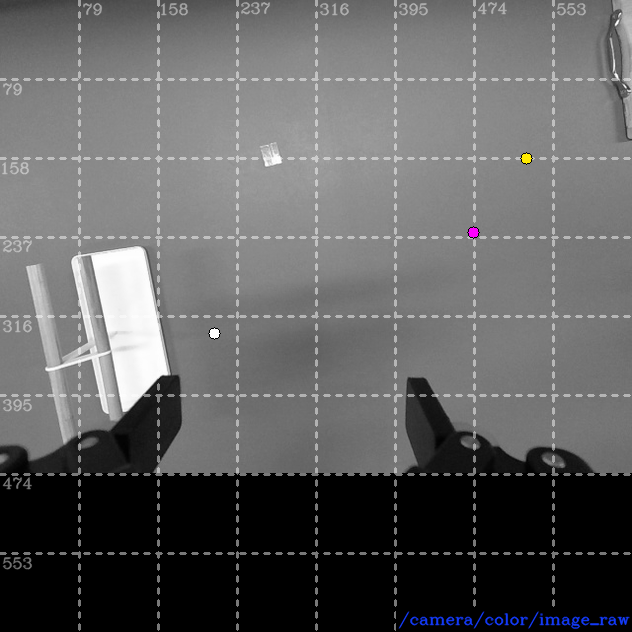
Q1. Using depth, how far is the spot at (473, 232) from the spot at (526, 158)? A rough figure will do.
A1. 5 inches

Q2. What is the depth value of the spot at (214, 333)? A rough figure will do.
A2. 22 inches

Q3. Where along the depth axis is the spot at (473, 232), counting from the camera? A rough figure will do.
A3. 22 inches

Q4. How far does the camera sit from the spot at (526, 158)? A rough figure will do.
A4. 22 inches

